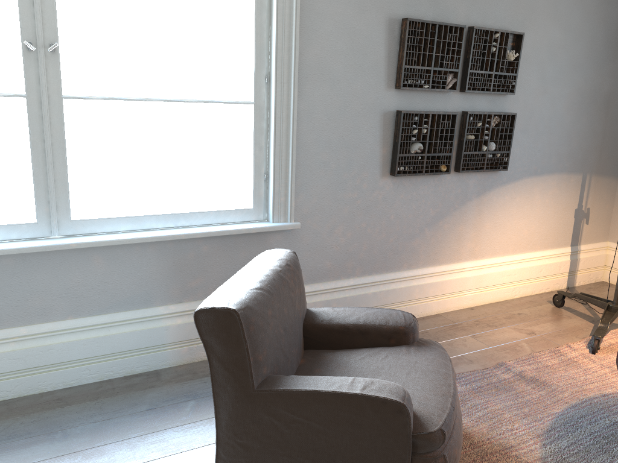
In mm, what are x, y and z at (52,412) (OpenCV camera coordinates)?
(-1216, 876, 2535)

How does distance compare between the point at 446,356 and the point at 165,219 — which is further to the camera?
the point at 165,219

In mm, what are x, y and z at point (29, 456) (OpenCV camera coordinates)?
(-1163, 951, 2224)

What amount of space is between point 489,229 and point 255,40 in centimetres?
225

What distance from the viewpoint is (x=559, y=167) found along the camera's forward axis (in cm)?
425

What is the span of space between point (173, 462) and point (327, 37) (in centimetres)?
233

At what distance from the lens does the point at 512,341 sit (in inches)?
137

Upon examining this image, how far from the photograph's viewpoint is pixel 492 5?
3.57 meters

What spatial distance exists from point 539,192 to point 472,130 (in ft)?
3.15

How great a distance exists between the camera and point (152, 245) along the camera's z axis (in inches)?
112

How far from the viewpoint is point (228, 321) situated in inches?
71.3

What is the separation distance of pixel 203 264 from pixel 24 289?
2.92ft

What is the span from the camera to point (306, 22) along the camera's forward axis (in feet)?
9.76

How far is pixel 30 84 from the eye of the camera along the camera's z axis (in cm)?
245

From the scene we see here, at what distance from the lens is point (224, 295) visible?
75.4 inches

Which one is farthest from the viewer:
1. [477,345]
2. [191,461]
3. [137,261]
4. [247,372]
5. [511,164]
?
[511,164]

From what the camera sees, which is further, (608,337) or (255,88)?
(608,337)

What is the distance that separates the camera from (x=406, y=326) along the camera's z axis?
2361mm

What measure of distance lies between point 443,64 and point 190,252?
1.97 meters

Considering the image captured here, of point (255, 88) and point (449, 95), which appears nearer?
point (255, 88)

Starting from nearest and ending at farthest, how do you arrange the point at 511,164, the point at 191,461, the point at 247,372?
the point at 247,372 < the point at 191,461 < the point at 511,164

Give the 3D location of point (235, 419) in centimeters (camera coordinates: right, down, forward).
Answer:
(-26, 67, 188)

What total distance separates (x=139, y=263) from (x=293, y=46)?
144cm
